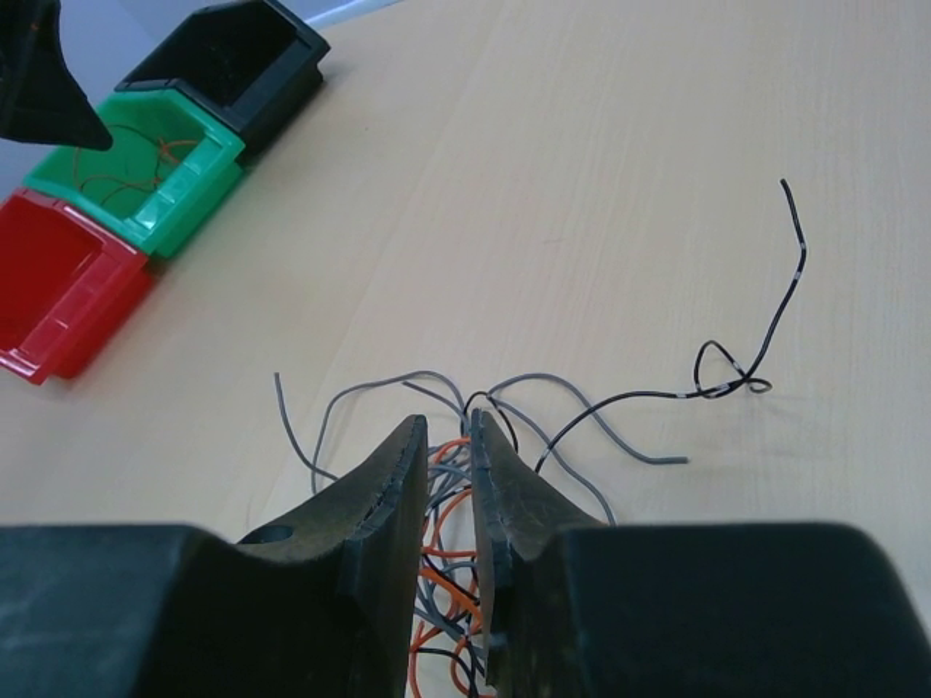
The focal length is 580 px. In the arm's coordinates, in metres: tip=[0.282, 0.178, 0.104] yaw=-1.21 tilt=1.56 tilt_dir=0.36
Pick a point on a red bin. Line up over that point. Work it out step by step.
Red bin: pixel (76, 304)
Spot straight below the gripper: (561, 542)
Offset right in the image ≈ -0.326 m
Offset up in the image ≈ 0.214 m
Image right, in the arm's axes = (cos(yaw), sin(yaw)) = (cos(-1.21), sin(-1.21)) = (0.353, -0.936)
Image up, in the arm's axes = (-sin(yaw), cos(yaw)) = (0.936, 0.353)
Move = offset right × image right + offset up × image up = -0.326 × (0.353, -0.936) + 0.214 × (0.936, 0.353) = (0.085, 0.381) m
New position = tip + move = (0.282, 0.178) + (0.085, 0.381) = (0.367, 0.559) m
Length of the move = √(0.085² + 0.381²) = 0.390 m
Already lined up (within 0.02 m)? 0.390 ≥ 0.02, so no
